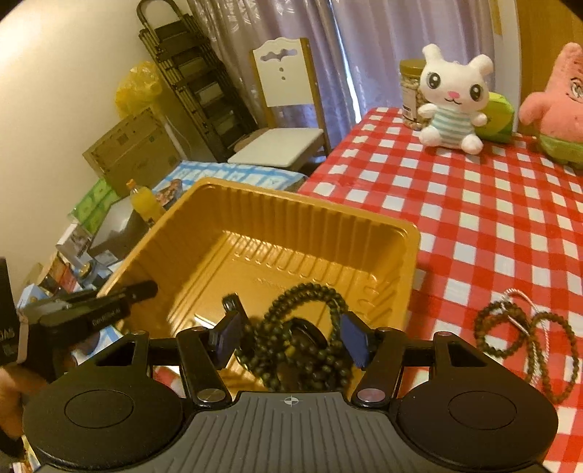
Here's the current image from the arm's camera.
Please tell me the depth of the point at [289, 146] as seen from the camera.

The distance between the lens and the point at [289, 146] is 4.2 feet.

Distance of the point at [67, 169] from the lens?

The camera sees the point at [67, 169] at a depth of 3.9 feet.

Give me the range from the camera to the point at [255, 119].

In camera coordinates, the point at [255, 119] has a depth of 6.7 feet.

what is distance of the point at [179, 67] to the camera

From where the picture was taken, the point at [179, 67] is about 4.9 feet away.

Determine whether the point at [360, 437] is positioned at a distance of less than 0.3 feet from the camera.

yes

